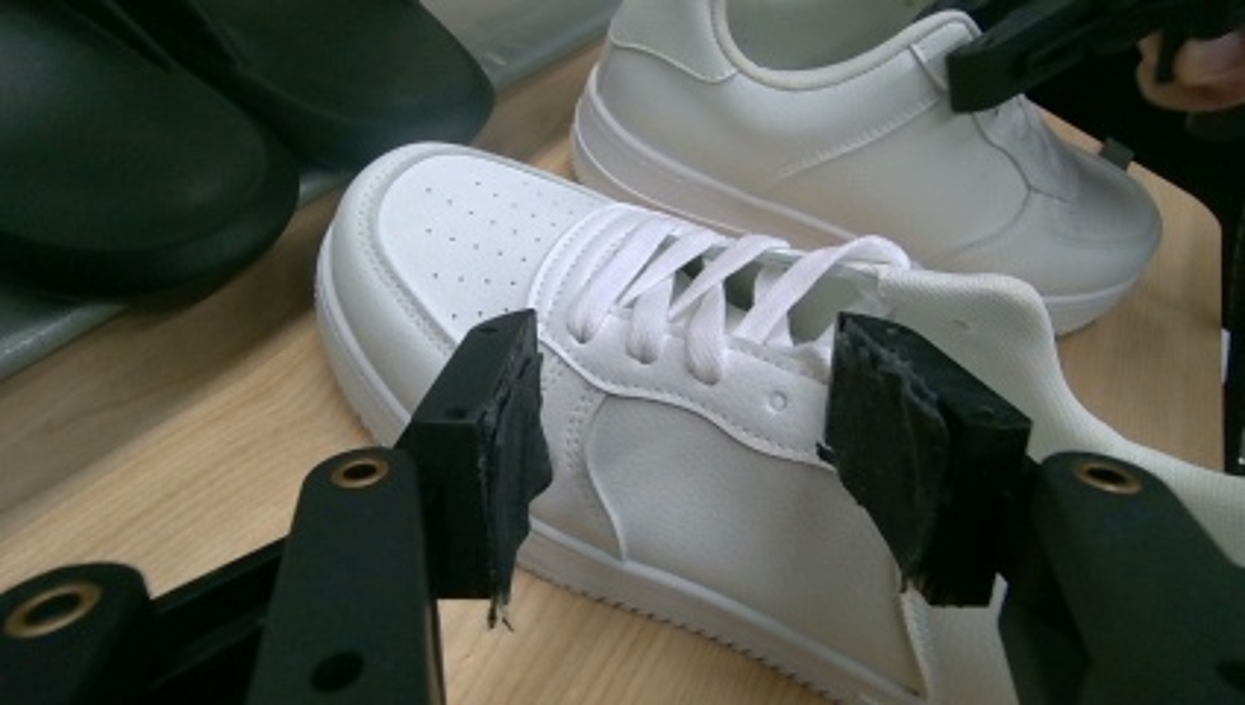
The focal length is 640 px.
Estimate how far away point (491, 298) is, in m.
0.165
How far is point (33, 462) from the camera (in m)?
0.170
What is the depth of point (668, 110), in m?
0.245
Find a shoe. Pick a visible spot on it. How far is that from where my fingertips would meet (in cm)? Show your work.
Where the fingertips would meet: at (677, 395), depth ≈ 11.4 cm
Shoe: at (767, 124), depth ≈ 23.5 cm
Forward = object depth - fingertip depth = 23.5 - 11.4 = 12.1 cm
Right of the fingertips ≈ 4.4 cm
Down from the fingertips ≈ -9.2 cm
Total distance = √(forward² + right² + down²) = √(12.1² + 4.4² + (-9.2)²) = 15.8 cm
